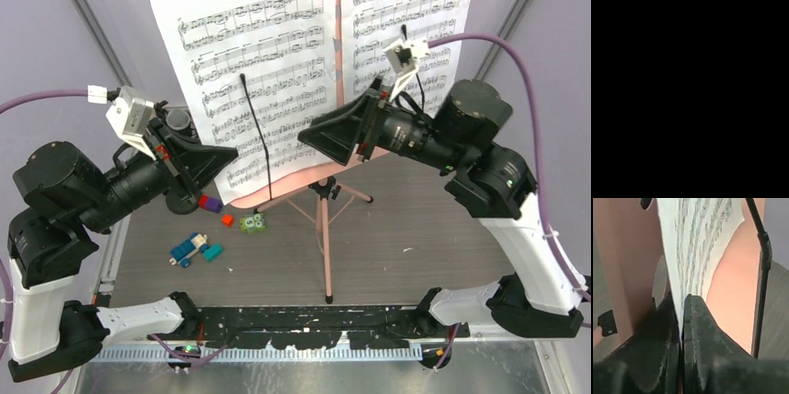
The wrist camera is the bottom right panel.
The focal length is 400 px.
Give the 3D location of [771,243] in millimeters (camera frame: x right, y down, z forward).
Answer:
(205, -134, 1002)

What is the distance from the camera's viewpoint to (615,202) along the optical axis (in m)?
0.088

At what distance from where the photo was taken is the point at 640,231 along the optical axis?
0.334 ft

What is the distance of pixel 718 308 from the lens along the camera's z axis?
256 millimetres

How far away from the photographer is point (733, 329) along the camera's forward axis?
0.820 feet

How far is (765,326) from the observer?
854mm

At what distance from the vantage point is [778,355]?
32.18 inches

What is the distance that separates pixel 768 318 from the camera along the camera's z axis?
0.869 m

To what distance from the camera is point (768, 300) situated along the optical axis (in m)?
0.899

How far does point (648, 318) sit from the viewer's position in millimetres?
114

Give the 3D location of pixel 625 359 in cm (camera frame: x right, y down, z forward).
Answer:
(-1.4, 1.3, 8.6)
